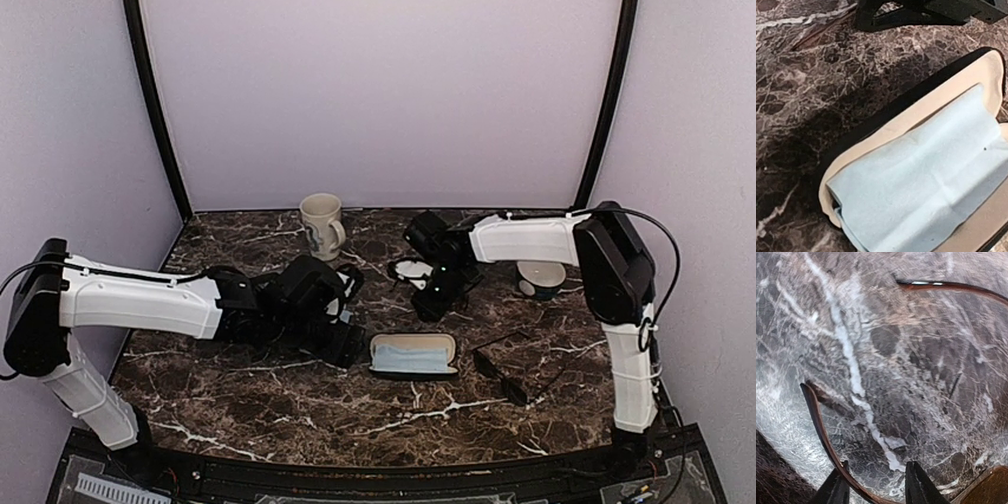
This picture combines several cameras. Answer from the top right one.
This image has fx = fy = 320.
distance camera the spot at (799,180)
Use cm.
It's about 18.9 centimetres away.
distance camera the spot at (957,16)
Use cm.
It's about 17.0 centimetres away.
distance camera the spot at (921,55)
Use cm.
It's about 24.7 centimetres away.
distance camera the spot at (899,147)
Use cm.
It's about 19.5 centimetres away.
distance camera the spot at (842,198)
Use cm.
It's about 16.8 centimetres away.
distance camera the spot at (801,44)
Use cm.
It's about 21.9 centimetres away.
